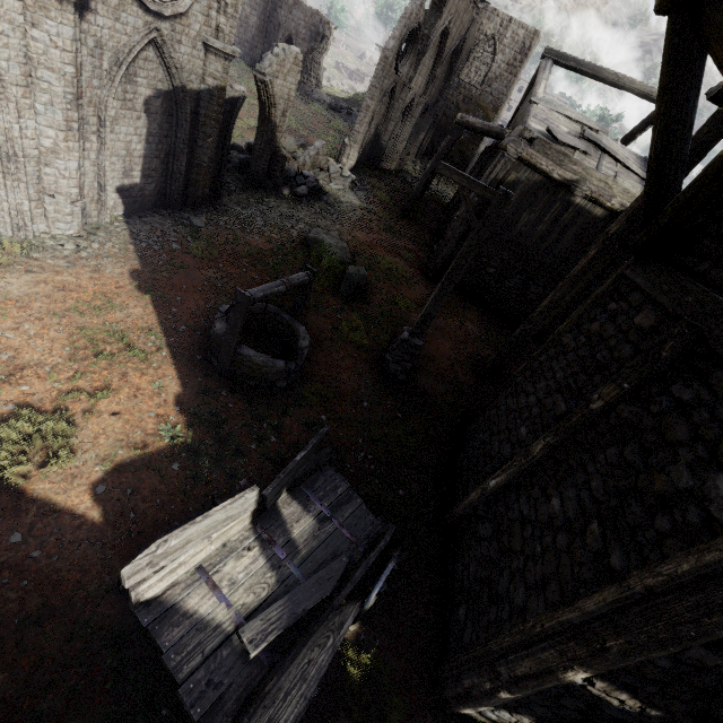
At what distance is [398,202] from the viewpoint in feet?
64.7

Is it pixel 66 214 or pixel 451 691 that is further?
pixel 66 214

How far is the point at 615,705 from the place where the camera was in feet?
11.9

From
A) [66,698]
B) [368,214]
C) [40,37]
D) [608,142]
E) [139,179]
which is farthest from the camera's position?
[368,214]

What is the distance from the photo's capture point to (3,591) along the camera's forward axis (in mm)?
3949

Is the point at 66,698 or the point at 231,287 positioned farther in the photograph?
the point at 231,287

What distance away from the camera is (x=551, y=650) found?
3627 millimetres

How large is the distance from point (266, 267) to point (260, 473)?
6416 millimetres

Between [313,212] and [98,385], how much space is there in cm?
1060

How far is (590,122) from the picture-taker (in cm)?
1262

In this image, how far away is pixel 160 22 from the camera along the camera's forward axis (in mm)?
7691

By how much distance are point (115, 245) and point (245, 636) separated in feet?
28.5

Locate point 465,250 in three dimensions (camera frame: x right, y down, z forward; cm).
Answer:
(214, -227, 739)

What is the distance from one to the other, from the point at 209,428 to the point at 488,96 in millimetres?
34170

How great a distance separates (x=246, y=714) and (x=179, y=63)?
11918 millimetres

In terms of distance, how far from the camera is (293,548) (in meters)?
4.70

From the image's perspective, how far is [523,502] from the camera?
17.5 feet

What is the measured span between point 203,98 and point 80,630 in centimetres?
1136

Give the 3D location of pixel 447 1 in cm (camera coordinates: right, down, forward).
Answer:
(448, -1866, 1875)

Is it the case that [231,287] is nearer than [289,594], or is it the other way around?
[289,594]

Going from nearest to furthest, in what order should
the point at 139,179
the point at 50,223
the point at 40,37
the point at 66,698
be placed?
the point at 66,698 < the point at 40,37 < the point at 50,223 < the point at 139,179

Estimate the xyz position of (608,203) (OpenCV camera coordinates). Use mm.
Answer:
(8210, -5241, 12023)

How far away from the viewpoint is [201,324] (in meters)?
7.90
